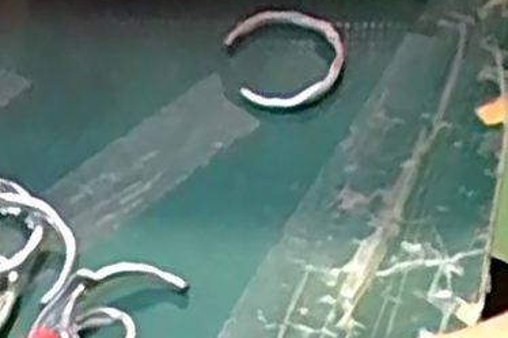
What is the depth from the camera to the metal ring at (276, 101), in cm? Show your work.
Edges: (222, 45), (344, 45)
Actual size across the view ≈ 6.1 cm
Size in pixels = 344 - 222 = 122 px
Focal length ≈ 1000 px
Distance from the camera = focal length * actual size / size in pixels = 1000 * 6.1 / 122 = 50.0 cm
